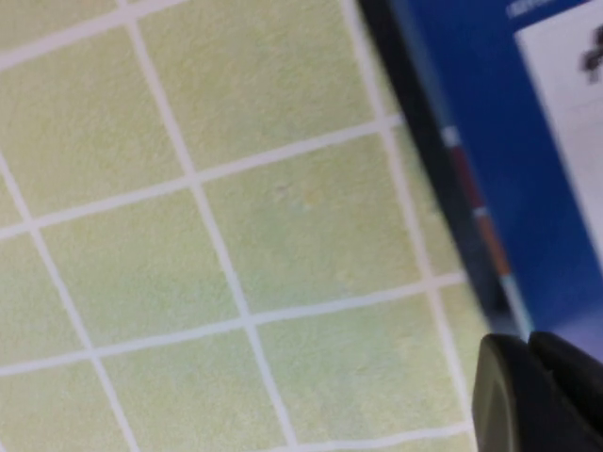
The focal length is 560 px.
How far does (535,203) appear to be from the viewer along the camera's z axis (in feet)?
0.452

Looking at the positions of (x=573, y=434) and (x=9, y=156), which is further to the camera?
(x=9, y=156)

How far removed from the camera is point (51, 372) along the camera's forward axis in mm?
179

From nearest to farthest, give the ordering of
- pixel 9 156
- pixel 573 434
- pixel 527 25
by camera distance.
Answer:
pixel 573 434 → pixel 527 25 → pixel 9 156

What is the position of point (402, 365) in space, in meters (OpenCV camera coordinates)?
(0.027, 0.038, 0.155)

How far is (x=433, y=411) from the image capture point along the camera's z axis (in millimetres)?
157

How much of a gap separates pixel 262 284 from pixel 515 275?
0.067 m

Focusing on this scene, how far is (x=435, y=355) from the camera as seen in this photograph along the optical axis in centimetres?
15.3

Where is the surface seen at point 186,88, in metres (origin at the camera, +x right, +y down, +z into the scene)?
(-0.031, -0.037, 0.149)

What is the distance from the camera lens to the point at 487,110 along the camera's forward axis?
13.5cm

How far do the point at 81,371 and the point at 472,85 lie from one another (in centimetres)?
14.1

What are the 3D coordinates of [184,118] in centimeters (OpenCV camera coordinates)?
(-3.2, -2.9, 15.1)

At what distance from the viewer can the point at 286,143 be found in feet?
0.482

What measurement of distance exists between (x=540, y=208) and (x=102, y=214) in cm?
11.8

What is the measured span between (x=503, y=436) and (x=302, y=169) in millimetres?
83

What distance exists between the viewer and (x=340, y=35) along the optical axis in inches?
5.45

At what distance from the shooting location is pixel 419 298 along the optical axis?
15.0 cm

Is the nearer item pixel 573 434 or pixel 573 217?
pixel 573 434

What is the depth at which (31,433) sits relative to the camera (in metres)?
0.187

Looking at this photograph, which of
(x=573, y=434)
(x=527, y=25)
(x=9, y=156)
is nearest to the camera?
(x=573, y=434)

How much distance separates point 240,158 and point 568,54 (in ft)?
0.270

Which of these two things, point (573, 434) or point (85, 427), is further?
point (85, 427)

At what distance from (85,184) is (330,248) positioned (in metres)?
0.072
